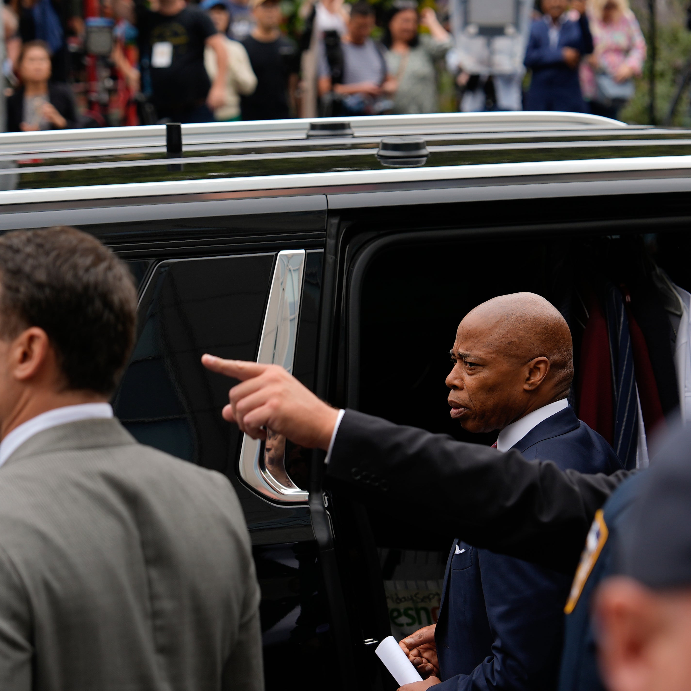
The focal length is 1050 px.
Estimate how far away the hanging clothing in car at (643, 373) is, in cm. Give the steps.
Edge pixels: (629, 308), (653, 432)
Real size: about 34.7 cm
Apparent size = sqrt((653 - 629)^2 + (432 - 308)^2) = 126 px
Distance from the camera = focal length * real size / apparent size = 1050 * 34.7 / 126 = 289.2 cm
